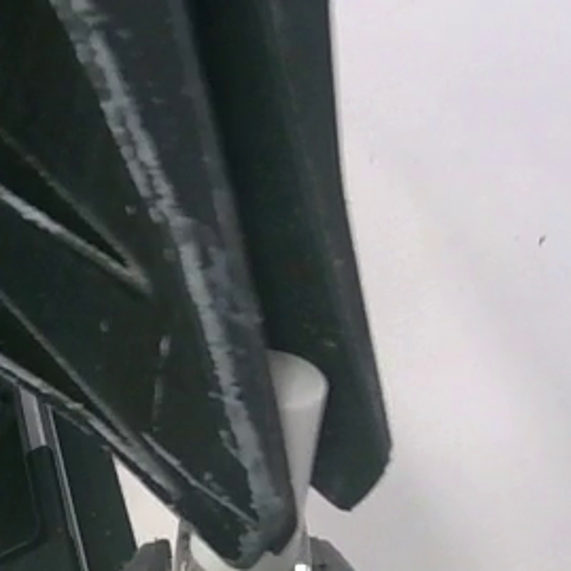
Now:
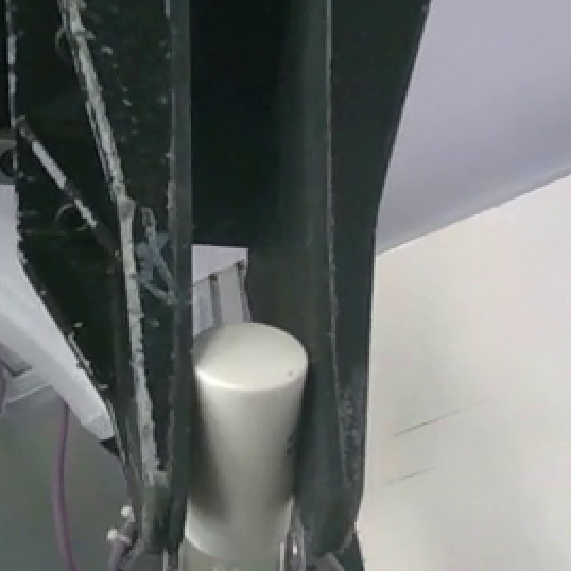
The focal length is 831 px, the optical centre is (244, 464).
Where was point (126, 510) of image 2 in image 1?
out of view
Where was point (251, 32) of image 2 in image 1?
moved
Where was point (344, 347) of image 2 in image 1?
moved
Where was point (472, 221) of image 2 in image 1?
hidden
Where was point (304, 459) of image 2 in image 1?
moved
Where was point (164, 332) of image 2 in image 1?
moved
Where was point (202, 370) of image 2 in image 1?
moved
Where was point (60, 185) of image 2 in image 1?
moved
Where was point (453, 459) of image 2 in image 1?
hidden
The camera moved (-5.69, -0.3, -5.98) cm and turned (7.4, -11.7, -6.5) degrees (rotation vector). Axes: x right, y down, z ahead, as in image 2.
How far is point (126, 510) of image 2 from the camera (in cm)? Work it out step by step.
Same point in image 1: out of view, so can't triangulate
Depth by eye ≈ 66.0 cm
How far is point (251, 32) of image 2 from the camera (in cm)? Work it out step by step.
Same point in image 1: it moved, so can't triangulate
Depth by eye ≈ 12.8 cm
